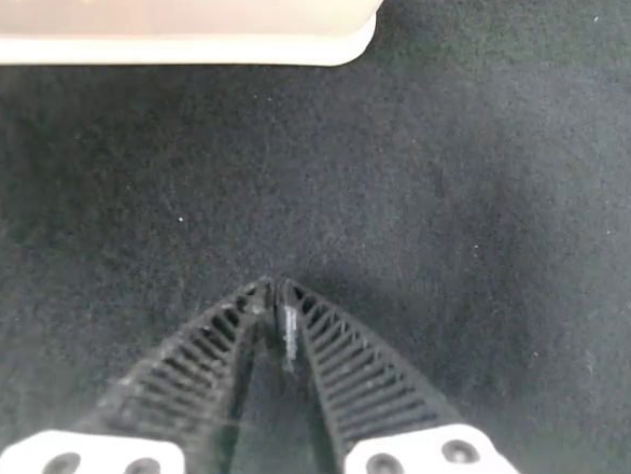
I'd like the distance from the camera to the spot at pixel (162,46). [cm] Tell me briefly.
Measured from the camera, the spot at pixel (162,46) is 13.5 cm away.

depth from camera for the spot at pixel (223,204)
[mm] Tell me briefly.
The camera is separated from the spot at pixel (223,204) by 142 mm.

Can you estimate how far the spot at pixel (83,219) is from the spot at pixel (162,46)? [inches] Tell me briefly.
distance from the spot at pixel (162,46) to the spot at pixel (83,219) is roughly 2.1 in

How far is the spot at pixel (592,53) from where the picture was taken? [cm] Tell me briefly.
Measured from the camera, the spot at pixel (592,53) is 17.5 cm away.

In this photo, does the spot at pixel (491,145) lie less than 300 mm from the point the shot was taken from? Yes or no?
yes

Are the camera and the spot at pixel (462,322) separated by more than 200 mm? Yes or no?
no

